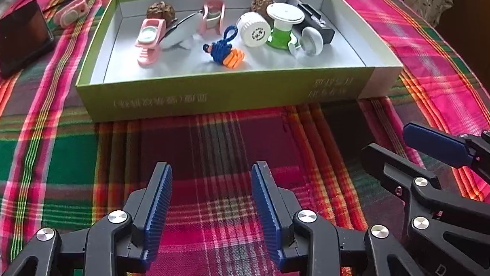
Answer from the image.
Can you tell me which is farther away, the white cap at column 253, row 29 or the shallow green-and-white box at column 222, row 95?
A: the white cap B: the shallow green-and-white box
A
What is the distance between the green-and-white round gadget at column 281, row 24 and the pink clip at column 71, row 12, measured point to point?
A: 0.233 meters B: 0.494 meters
A
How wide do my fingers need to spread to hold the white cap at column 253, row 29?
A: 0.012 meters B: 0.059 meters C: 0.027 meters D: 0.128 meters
C
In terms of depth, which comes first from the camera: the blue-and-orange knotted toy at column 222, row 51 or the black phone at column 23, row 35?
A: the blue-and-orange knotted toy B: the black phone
A
